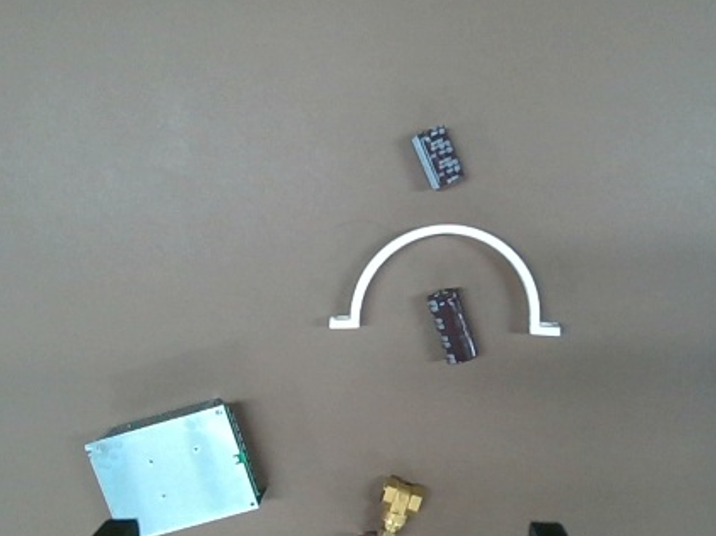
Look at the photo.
<question>In the picture, would the silver box at <175, 470> be moved right or left to get to the white arc bracket?</question>
<answer>Right.</answer>
<question>Compared with 30 cm, is the silver box at <175, 470> narrower? True or false?</question>
<answer>True.</answer>
<question>Taking the white arc bracket as the starting point, is the silver box at <175, 470> up or down in the frame?</question>
<answer>Down.</answer>
